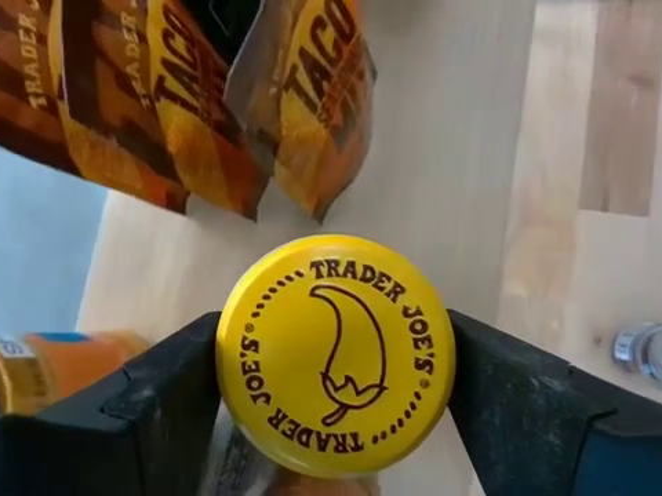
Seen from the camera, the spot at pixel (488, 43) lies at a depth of 21 cm.
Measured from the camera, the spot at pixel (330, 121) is 15 cm away.
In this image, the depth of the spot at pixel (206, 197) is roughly 16 cm.
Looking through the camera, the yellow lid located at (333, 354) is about 8 cm away.
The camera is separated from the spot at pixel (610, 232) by 33 cm.
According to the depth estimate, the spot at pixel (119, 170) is 17 cm from the camera.
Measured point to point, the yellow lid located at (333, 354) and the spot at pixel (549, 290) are 29 cm apart.
